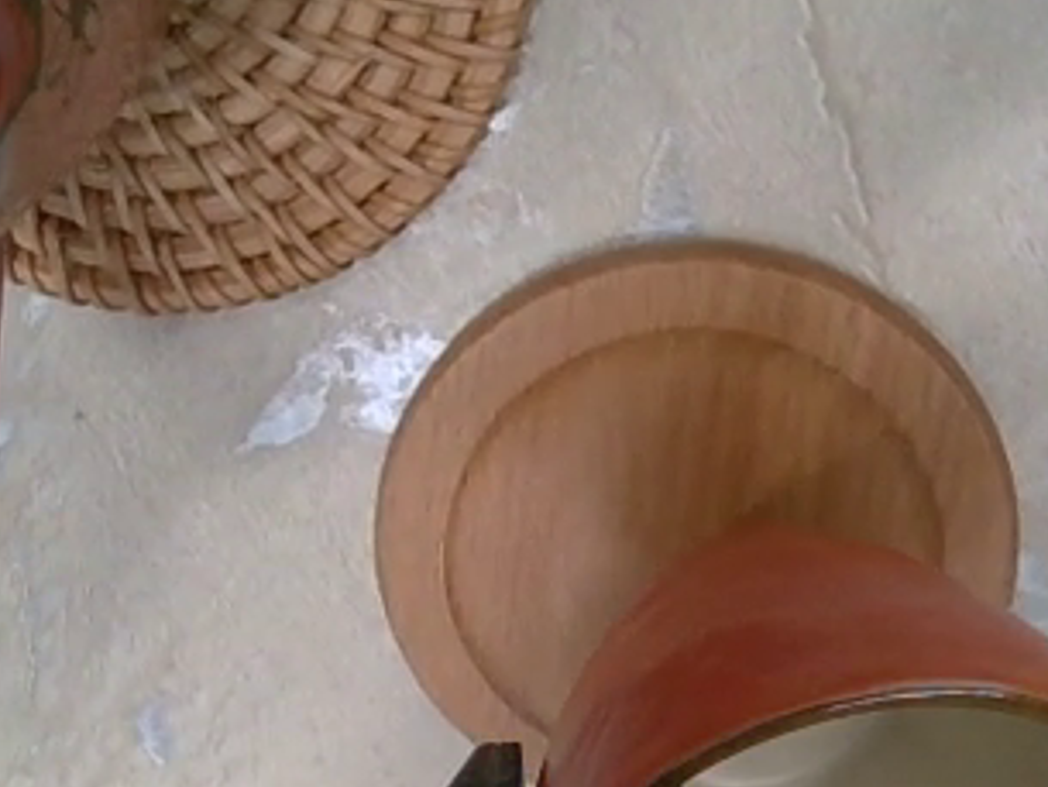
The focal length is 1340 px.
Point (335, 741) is 0 centimetres above the table.
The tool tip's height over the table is 5 centimetres.
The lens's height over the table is 17 centimetres.
